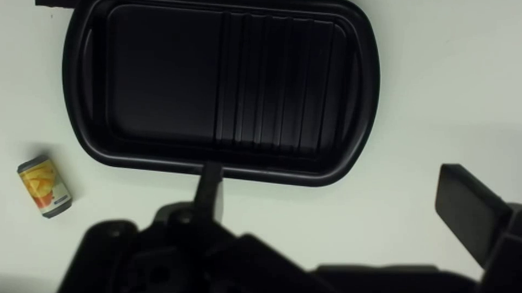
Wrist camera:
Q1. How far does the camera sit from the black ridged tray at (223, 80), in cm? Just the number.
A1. 33.8

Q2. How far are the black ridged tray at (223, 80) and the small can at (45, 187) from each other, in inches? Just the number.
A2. 7.2

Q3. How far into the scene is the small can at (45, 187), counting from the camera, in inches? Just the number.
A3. 13.9

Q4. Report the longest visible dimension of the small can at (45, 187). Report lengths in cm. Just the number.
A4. 5.5

